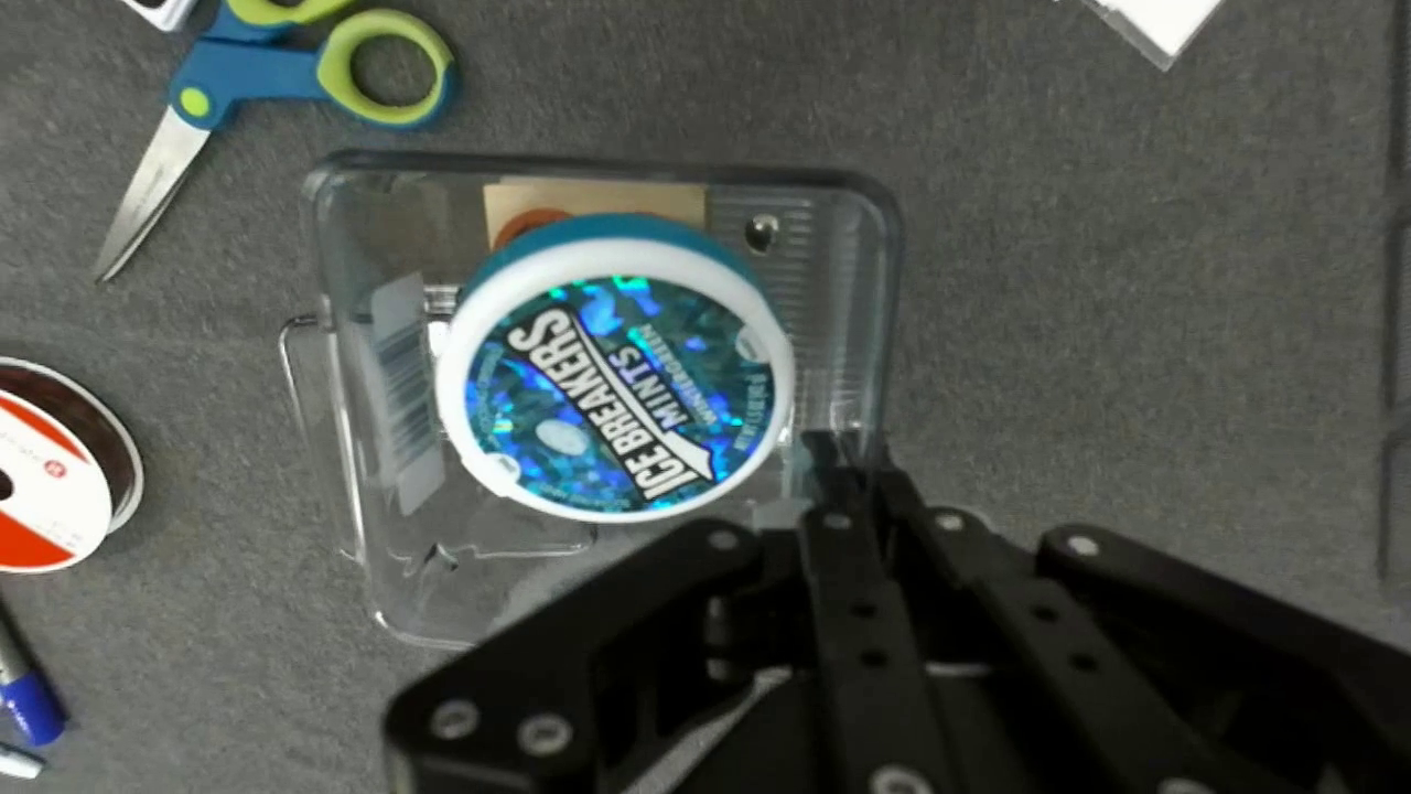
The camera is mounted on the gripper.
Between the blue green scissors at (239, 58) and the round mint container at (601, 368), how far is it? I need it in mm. 234 millimetres
